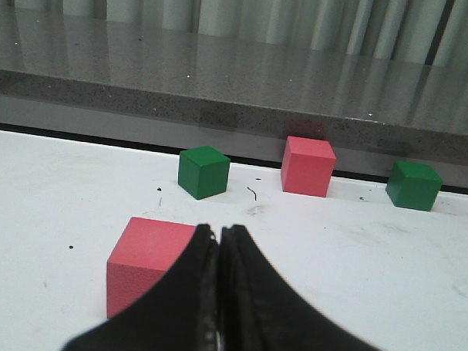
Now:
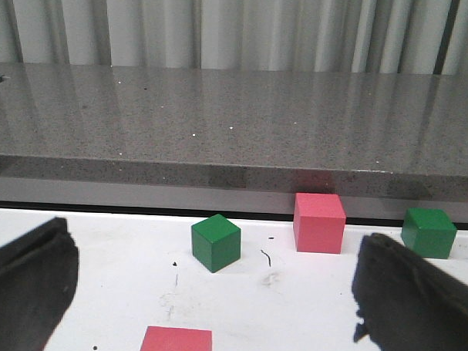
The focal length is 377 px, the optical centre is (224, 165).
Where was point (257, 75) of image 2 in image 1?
[254, 45]
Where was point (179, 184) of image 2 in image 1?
[169, 118]
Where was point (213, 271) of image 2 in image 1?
[198, 198]
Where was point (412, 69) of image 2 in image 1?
[405, 59]
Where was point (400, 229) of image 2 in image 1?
[385, 185]
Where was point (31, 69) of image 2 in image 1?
[21, 12]
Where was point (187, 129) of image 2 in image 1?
[182, 72]
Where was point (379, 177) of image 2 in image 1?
[371, 128]
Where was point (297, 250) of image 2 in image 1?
[284, 190]
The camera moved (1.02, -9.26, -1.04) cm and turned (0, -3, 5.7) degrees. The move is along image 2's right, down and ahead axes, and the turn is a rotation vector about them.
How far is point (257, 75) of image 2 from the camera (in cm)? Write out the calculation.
In image 1: (254, 45)
Lens distortion: small
Without the rotation = (254, 45) rotated by (0, 3, -5.7) degrees = (262, 41)
Disparity in y = 41 - 75 = -34 px
Pixels from centre = 41 - 165 = -124 px
Depth = (focal length · move down - pixels from centre · move ahead) / disparity = (377 · (-9.26) - (-124) · (-1.04)) / (-34) = (-3491.02 - 128.96) / (-34) = -3619.98 / (-34) = 106.5 cm
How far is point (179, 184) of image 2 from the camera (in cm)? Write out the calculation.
In image 1: (169, 118)
Lens distortion: small
Without the rotation = (169, 118) rotated by (0, 3, -5.7) degrees = (185, 123)
Disparity in y = 123 - 184 = -61 px
Pixels from centre = 123 - 165 = -42 px
Depth = (focal length · move down - pixels from centre · move ahead) / disparity = (377 · (-9.26) - (-42) · (-1.04)) / (-61) = (-3491.02 - 43.68) / (-61) = -3534.7 / (-61) = 57.9 cm
